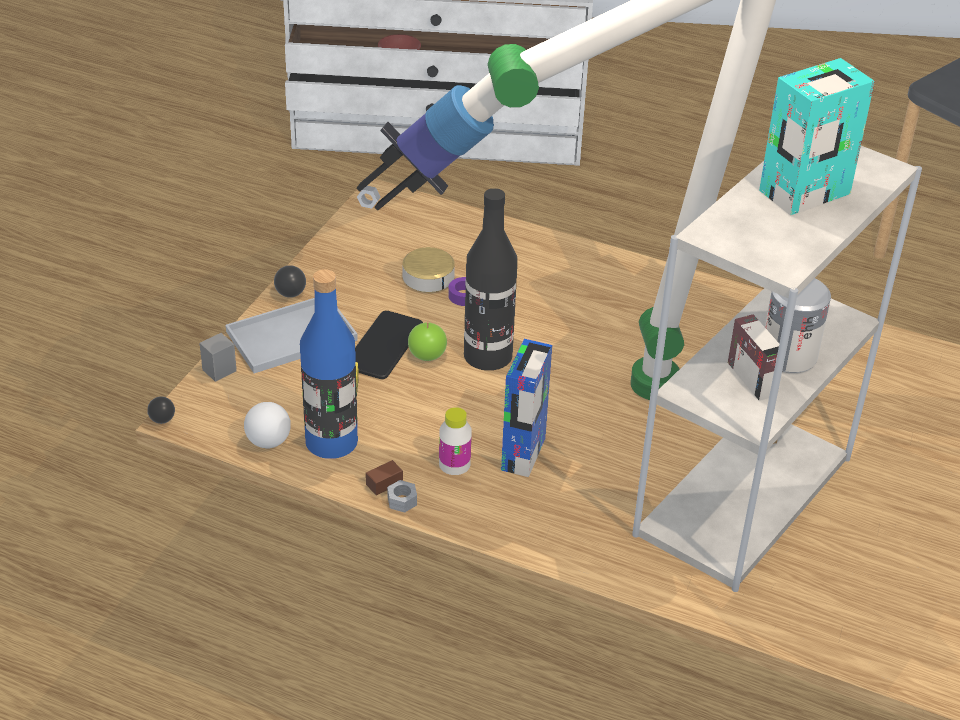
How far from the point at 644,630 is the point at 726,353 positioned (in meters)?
0.989

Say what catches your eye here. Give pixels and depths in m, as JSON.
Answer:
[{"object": "nut", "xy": [402, 501], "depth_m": 2.211}]

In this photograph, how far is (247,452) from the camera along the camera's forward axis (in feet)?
7.563

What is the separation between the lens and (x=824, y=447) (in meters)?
2.325

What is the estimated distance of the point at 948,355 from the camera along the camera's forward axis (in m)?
2.516

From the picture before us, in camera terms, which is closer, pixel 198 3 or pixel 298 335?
pixel 298 335

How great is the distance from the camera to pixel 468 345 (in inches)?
96.29

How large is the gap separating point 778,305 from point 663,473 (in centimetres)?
38.0

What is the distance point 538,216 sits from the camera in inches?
155.00

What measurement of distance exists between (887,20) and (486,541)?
3.004 meters

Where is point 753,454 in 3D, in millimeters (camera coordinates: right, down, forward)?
(395, 136, 2310)

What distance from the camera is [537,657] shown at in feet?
9.489

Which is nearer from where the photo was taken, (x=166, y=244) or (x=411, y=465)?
(x=411, y=465)

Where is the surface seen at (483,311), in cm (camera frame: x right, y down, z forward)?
(0.5, -7.2, 238.4)

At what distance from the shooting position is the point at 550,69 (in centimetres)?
198.0

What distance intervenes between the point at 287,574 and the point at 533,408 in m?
0.997

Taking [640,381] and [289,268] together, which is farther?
[289,268]

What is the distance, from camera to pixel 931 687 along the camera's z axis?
6.617 feet
